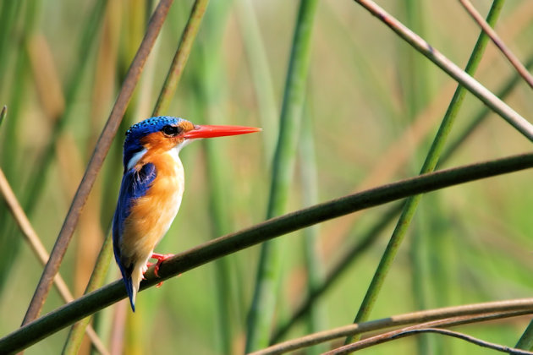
The camera is separated from the spot at (167, 141) by 54 centimetres.
Looking at the spot at (105, 53) and the bird, the camera sits closer to the bird.
As far as I can tell, the spot at (126, 222) is 47 centimetres from the camera.
The 3D distance between the spot at (154, 174) and the spot at (126, 222) comes to 4 centimetres.
From the lens, the spot at (154, 174) is about 50 centimetres away.
